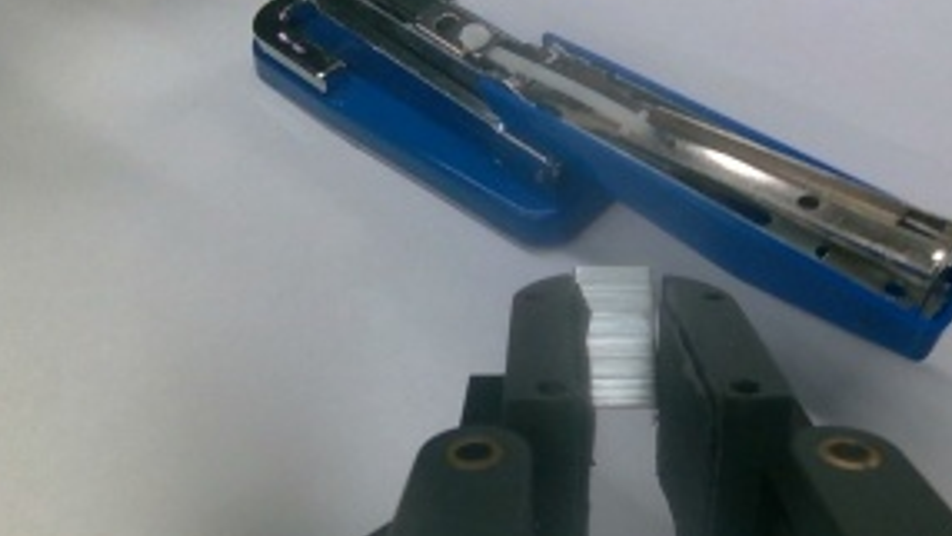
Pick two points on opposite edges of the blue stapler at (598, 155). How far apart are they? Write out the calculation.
Physical size ≈ 4.3 cm
Opposite edges: (557, 240), (637, 76)
Apparent size = √((637 - 557)² + (240 - 76)²) = 182 px
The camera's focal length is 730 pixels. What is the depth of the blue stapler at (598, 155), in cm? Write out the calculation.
Distance from the camera = focal length · physical size / apparent size = 730 · 4.3 / 182 = 17.2 cm
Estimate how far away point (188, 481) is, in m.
0.153
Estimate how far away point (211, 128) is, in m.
0.219
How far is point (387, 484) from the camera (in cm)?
14.9
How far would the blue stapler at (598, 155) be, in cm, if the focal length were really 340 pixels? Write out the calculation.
Distance from the camera = focal length · physical size / apparent size = 340 · 4.3 / 182 = 8.0 cm
